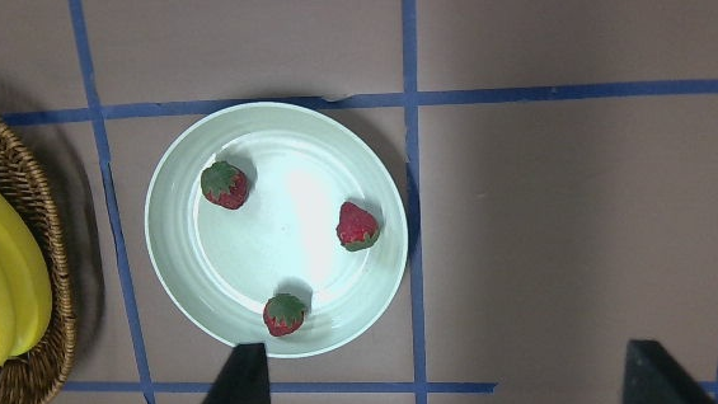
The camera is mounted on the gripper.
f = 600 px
What's the left-right, up-down, front-back correction to get the jaws on the red strawberry at pixel (224, 187)? Answer: 14.5 cm to the left; 0.0 cm up; 26.8 cm forward
lateral delta fingertips to the plate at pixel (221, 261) Answer: 16.1 cm to the left
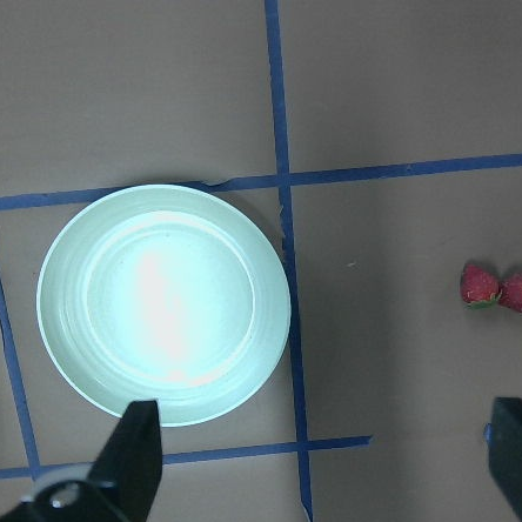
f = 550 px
lateral delta fingertips to the plate at pixel (164, 300) Answer: 11.6 cm to the left
